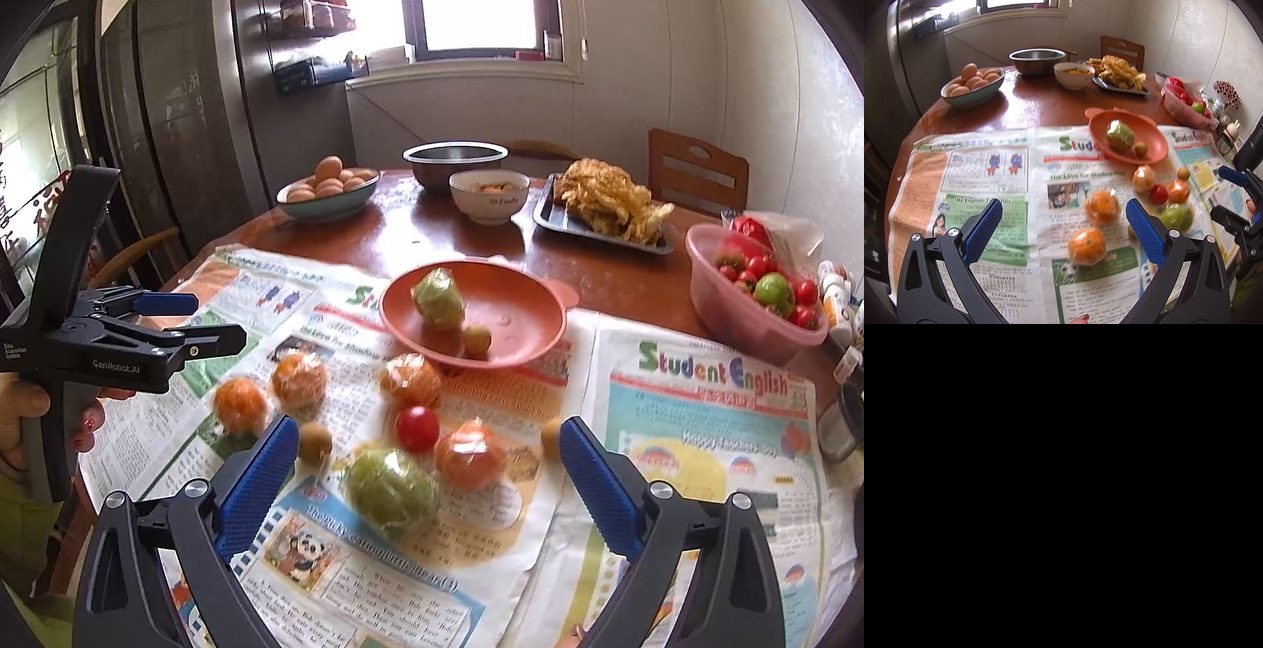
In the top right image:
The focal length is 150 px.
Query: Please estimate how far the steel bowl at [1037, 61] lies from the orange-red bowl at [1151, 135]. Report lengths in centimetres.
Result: about 35.4 centimetres
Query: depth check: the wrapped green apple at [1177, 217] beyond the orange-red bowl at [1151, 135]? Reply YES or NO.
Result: NO
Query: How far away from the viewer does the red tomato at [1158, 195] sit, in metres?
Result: about 0.183 metres
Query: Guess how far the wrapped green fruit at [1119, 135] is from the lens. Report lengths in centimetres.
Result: about 22.3 centimetres
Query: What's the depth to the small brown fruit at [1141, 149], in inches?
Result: about 9.3 inches
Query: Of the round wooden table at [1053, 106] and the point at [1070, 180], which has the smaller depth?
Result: the point at [1070, 180]
